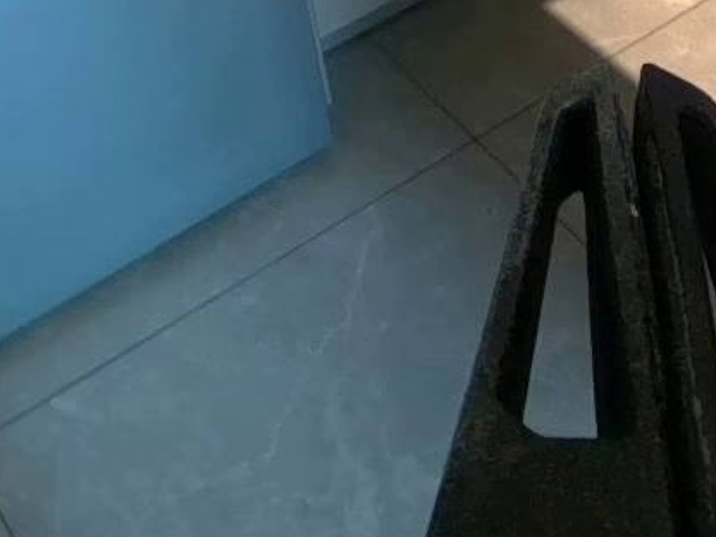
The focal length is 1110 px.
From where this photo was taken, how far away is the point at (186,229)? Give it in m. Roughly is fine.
About 1.20 m
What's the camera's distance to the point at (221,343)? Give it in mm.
About 1148 mm
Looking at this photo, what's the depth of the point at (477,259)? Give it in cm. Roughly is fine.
About 115 cm
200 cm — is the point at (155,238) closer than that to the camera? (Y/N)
Y
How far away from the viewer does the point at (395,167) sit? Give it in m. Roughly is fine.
About 1.24 m
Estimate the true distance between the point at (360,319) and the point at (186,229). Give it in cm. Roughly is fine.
About 21 cm
